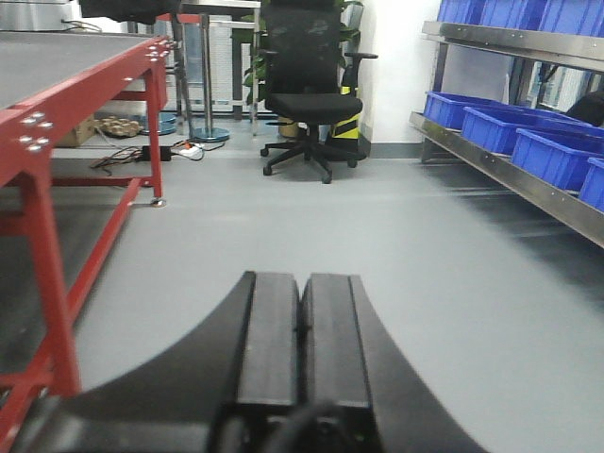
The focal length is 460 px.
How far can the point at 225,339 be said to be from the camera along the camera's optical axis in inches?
3.65

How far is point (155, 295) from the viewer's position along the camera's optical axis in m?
1.67

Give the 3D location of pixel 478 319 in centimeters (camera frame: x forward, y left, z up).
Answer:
(160.6, -64.5, -39.5)

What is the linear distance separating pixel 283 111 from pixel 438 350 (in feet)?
5.41

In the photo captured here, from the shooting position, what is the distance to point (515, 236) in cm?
222.4

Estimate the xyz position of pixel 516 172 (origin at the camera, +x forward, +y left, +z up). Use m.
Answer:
(2.009, -0.967, 0.138)

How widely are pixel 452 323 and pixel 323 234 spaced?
0.75m

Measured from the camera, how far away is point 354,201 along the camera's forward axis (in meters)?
2.54

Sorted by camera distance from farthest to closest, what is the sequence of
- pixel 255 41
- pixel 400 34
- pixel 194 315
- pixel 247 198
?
1. pixel 255 41
2. pixel 400 34
3. pixel 247 198
4. pixel 194 315

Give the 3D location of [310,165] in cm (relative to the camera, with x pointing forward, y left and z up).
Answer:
(310.2, -13.4, 25.9)

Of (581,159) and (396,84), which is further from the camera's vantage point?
(396,84)

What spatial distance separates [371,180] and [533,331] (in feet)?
4.78

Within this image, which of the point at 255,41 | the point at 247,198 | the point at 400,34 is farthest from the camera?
the point at 255,41

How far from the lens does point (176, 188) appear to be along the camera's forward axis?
103.80 inches

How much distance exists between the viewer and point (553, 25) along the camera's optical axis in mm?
1807

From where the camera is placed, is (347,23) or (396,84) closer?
(396,84)

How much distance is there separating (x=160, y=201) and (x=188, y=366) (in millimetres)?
2399

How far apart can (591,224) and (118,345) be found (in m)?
1.60

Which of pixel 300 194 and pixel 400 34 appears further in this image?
pixel 400 34

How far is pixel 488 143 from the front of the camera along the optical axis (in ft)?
7.43

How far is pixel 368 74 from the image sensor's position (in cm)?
320.1

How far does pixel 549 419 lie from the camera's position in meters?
1.22

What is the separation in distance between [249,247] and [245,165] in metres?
1.14
